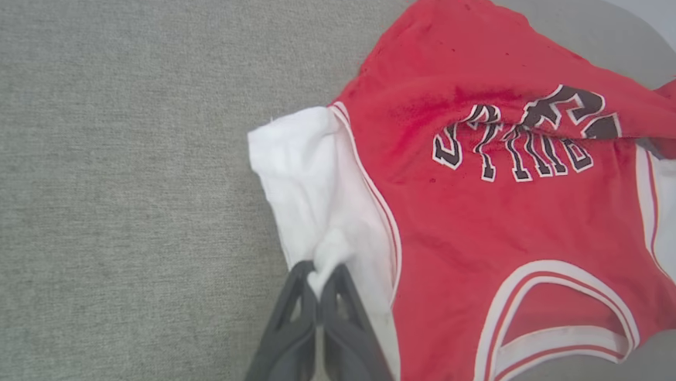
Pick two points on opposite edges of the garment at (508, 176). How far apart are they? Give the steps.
Actual span ≈ 30.7 cm
Edge pixels: (386, 30), (645, 340)
Span in pixels = √((645 − 386)² + (340 − 30)²) = 404 px
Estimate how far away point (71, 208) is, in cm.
18.3
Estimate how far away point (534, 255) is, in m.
0.259
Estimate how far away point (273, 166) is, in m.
0.166
